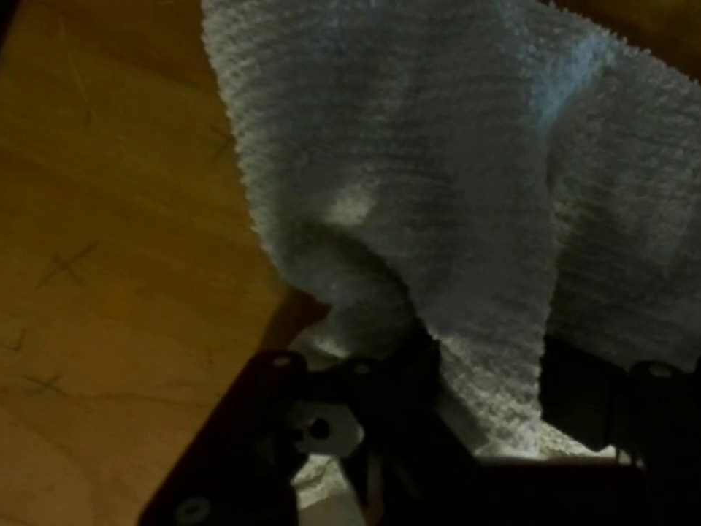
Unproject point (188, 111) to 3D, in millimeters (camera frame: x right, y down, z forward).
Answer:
(-50, -47, 168)

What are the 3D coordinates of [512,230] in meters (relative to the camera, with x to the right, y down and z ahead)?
(0.039, -0.008, 0.127)

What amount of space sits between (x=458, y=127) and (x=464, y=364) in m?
0.058

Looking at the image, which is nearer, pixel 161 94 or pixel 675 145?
pixel 675 145

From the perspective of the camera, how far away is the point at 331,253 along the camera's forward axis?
145 mm

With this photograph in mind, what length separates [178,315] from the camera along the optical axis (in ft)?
0.567

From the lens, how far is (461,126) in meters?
0.131

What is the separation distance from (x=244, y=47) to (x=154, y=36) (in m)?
0.052

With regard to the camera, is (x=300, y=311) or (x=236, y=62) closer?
(x=236, y=62)

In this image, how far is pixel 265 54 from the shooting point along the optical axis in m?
0.132

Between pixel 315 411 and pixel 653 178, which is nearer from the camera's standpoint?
pixel 315 411

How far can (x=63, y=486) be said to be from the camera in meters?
0.180

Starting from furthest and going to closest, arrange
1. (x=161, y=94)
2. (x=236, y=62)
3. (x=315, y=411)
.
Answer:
1. (x=161, y=94)
2. (x=236, y=62)
3. (x=315, y=411)

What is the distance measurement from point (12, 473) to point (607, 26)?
0.772 ft

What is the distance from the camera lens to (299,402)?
11.2cm

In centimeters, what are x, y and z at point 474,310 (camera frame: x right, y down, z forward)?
(2.9, 1.1, 12.6)

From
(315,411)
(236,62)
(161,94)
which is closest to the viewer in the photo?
(315,411)

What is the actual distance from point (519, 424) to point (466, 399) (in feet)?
0.044

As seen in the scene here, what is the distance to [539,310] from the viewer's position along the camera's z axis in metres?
0.122

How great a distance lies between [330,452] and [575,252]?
82 mm

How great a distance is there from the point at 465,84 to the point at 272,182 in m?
0.055

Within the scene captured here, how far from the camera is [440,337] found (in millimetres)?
129

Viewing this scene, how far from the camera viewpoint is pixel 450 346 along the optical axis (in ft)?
0.415
